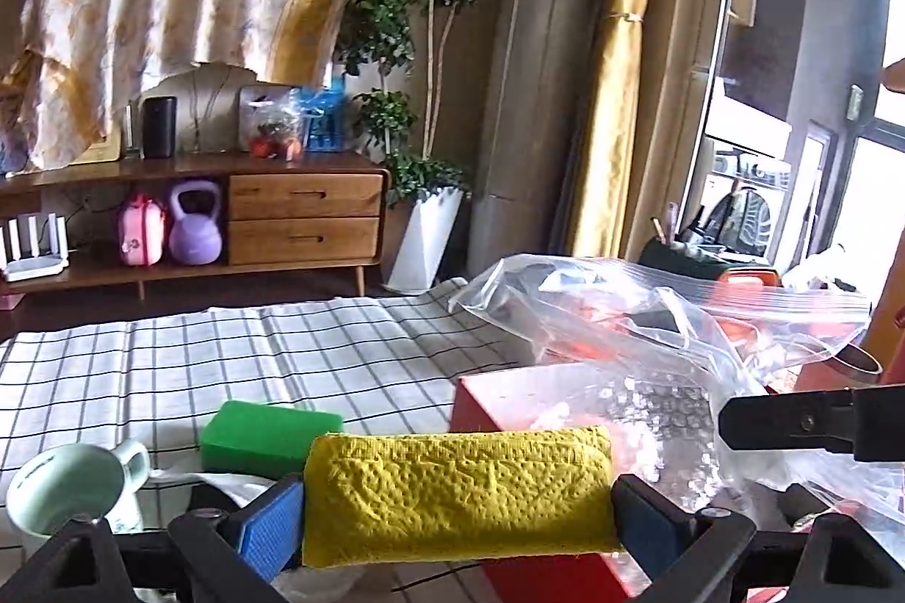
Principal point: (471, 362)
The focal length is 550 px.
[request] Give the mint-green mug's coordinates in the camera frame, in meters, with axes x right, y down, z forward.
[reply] (-0.270, 0.090, 0.296)
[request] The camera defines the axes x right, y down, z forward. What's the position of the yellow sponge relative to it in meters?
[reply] (0.012, 0.036, 0.136)
